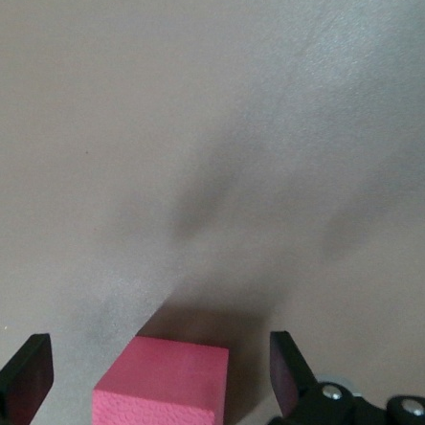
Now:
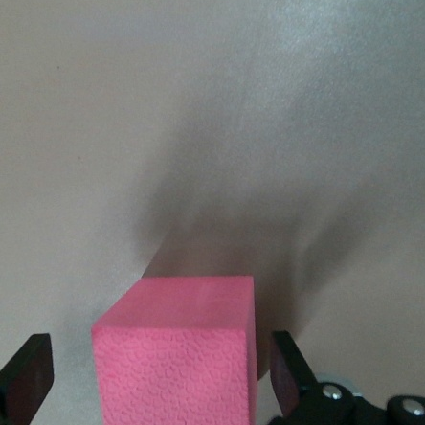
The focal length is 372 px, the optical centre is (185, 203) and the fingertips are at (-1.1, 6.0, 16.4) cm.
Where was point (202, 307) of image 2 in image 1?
[183, 381]
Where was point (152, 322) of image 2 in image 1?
[142, 391]
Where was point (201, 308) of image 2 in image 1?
[182, 382]
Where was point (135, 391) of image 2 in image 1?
out of view
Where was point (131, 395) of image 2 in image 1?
out of view
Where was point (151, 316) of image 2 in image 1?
[141, 384]
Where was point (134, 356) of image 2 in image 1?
[124, 417]
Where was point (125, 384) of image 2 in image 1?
out of view
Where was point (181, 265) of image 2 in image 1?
[172, 327]
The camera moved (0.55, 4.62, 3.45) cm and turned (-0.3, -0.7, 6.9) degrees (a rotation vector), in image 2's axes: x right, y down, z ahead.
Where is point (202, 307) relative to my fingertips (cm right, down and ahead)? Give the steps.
In image 1: (183, 381)
Lens distortion: small
Without the rotation = (183, 381) rotated by (0.3, 0.7, -6.9) degrees = (209, 377)
Parallax in y = 377 − 307 = 70 px
Pixels from centre = 377 − 203 = 174 px
Depth = (focal length × move down − pixels from centre × move ahead) / parallax = (372 × 4.62 − 174 × 3.45) / 70 = (1718.64 − 600.3) / 70 = 1118.34 / 70 = 16.0 cm
Right of the camera = (x − centre x) × depth / focal length = (202 − 185) × 16.0 / 372 = 0.7 cm
Down from the camera = (y − centre y) × depth / focal length = (307 − 203) × 16.0 / 372 = 4.5 cm
Offset = (right, down, depth) − fingertips = (0.7, 4.5, 16.0) − (-1.1, 6.0, 16.4) = (1.8, -1.5, -0.4) cm
Between the fingers? maybe
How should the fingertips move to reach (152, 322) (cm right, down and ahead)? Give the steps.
In image 1: (142, 391)
Lens distortion: small
Without the rotation = (142, 391) rotated by (0.3, 0.7, -6.9) degrees = (169, 392)
Parallax in y = 392 − 322 = 70 px
Pixels from centre = 392 − 203 = 189 px
Depth = (focal length × move down − pixels from centre × move ahead) / parallax = (372 × 4.62 − 189 × 3.45) / 70 = (1718.64 − 652.05) / 70 = 1066.59 / 70 = 15.2 cm
Right of the camera = (x − centre x) × depth / focal length = (152 − 185) × 15.2 / 372 = -1.3 cm
Down from the camera = (y − centre y) × depth / focal length = (322 − 203) × 15.2 / 372 = 4.9 cm
Offset = (right, down, depth) − fingertips = (-1.3, 4.9, 15.2) − (-1.1, 6.0, 16.4) = (-0.2, -1.1, -1.2) cm
Between the fingers? maybe
